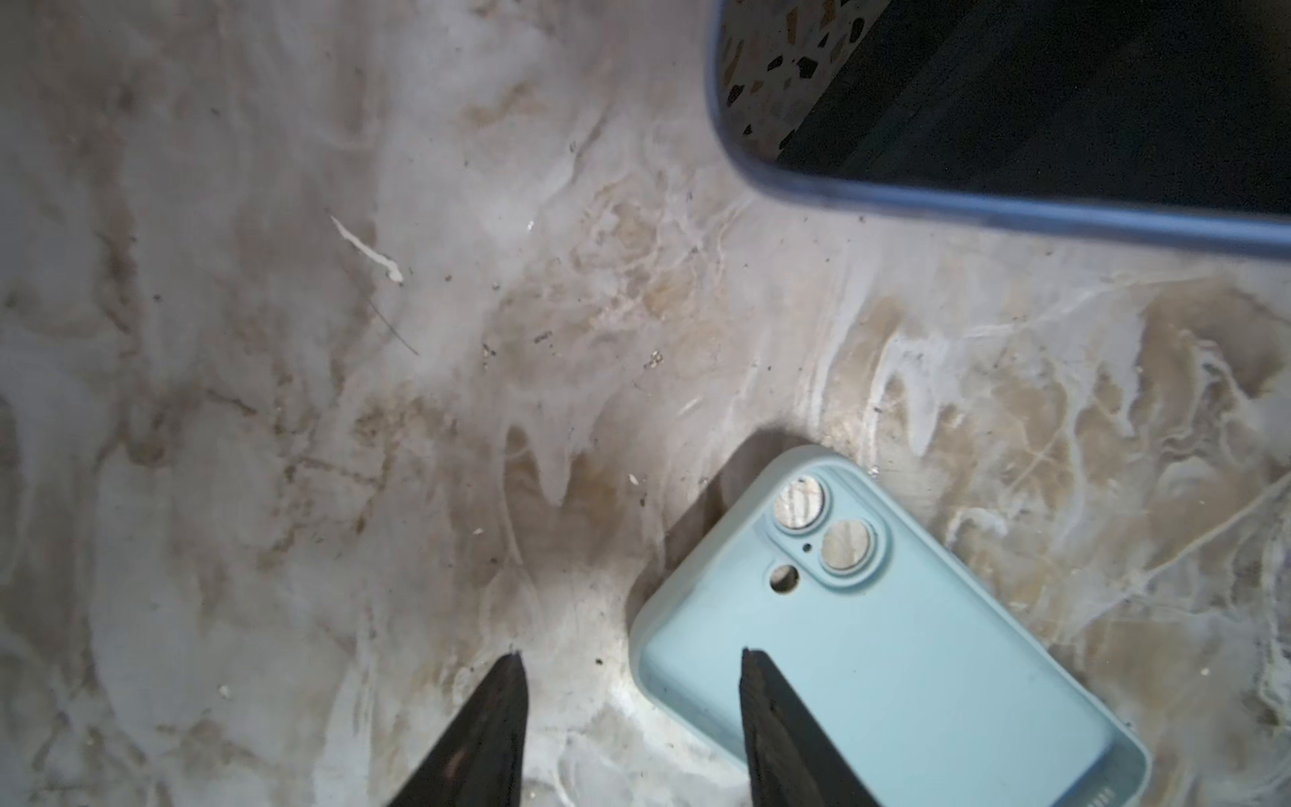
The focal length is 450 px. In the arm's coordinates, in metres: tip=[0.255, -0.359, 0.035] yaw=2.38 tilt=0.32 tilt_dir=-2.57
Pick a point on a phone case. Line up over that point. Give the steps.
Phone case: at (957, 718)
Spot straight below the gripper: (624, 613)
Error right in the image ~ 0.098 m
Error up in the image ~ -0.036 m
Image right, in the arm's axes = (cos(yaw), sin(yaw)) = (cos(2.38), sin(2.38)) = (-0.724, 0.690)
Image up, in the arm's axes = (-sin(yaw), cos(yaw)) = (-0.690, -0.724)
Move = error right * image right + error up * image up = 0.098 * (-0.724, 0.690) + (-0.036) * (-0.690, -0.724) = (-0.046, 0.094) m
Goal = tip + move = (0.255, -0.359) + (-0.046, 0.094) = (0.209, -0.265) m
Distance to move = sqrt((-0.046)**2 + 0.094**2) = 0.105 m
Already lined up (within 0.02 m)? 0.105 >= 0.02, so no
